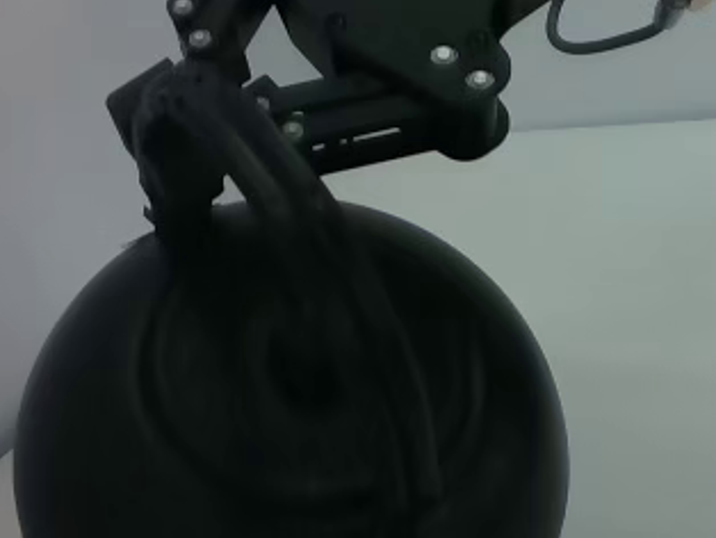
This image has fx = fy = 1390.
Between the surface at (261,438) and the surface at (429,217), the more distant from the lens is the surface at (429,217).
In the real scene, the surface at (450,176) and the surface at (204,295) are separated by 51.9 centimeters, point to point.
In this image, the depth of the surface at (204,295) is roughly 30.6 centimeters.
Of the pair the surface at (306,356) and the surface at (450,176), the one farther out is the surface at (450,176).
